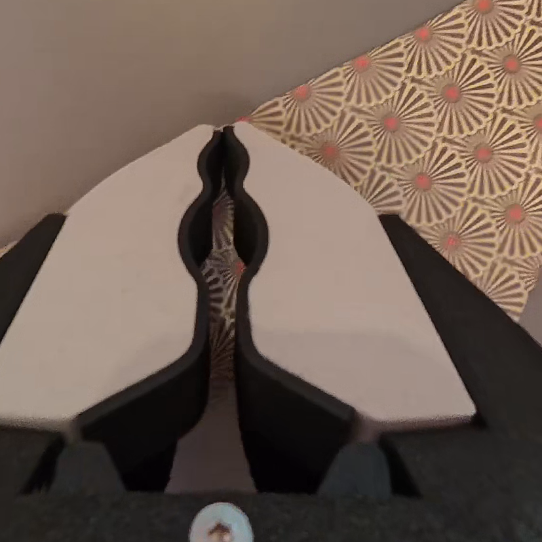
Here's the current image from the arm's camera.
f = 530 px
1. What's the depth of point (389, 20) in this frame?
~0.137 m
2. Quick one: point (459, 482) or point (63, 26), which is farther out from the camera?
Point (63, 26)
3. Not the pixel distance, the real one: how far is point (389, 20) from point (63, 26)?
~0.091 m
4. Camera-to-point (308, 43) range?
~0.137 m
5. For this image, determine the depth of point (99, 21).
~0.132 m
6. How much is the distance from point (99, 21) to point (308, 43)?
~0.058 m
7. how far away is point (96, 154) from the camera in this shot
~0.140 m
